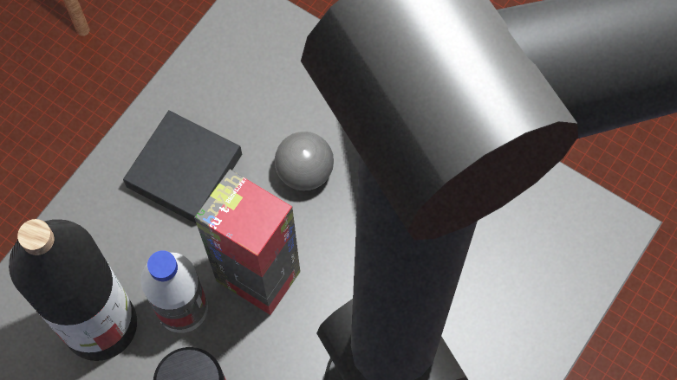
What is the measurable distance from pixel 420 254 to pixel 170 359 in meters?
0.54

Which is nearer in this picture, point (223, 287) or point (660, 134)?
point (223, 287)

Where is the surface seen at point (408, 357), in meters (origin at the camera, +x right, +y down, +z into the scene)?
(0.061, 0.147, 1.040)

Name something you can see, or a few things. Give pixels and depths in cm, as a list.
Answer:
- box (181, 165): 142.7 cm
- ball (303, 161): 138.3 cm
- bottle (174, 291): 126.1 cm

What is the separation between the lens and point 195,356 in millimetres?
1255

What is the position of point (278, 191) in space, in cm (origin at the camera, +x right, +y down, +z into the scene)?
(-7.3, 0.2, 144.2)

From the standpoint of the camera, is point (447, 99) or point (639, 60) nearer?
point (447, 99)

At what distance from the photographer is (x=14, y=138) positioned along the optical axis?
2442mm

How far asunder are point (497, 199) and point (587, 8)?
120mm

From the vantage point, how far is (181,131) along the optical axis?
1.44 meters

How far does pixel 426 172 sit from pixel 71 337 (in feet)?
2.50

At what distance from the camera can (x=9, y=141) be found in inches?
96.06

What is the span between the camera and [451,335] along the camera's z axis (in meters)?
1.37

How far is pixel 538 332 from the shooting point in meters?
1.38

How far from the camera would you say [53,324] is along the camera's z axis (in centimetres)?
122.9

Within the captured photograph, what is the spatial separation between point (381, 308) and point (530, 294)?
0.51m

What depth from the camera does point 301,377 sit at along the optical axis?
53.44 inches

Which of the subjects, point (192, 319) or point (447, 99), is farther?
point (192, 319)
